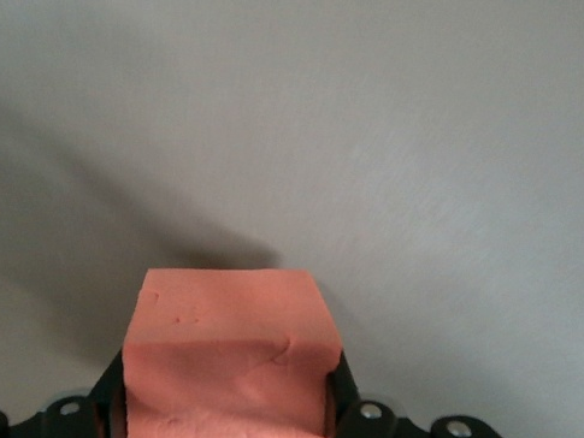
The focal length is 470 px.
Input: Say the depth of pixel column 63, row 256. (in millimetres) A rough figure will do.
Output: Maybe 187 millimeters.
Input: Check: pixel column 261, row 94 nearer than 100 millimeters to camera? Answer yes or no.
Output: no
Input: Which is more close to camera, pixel column 412, row 93 or pixel column 357, row 430?
Output: It's pixel column 357, row 430.
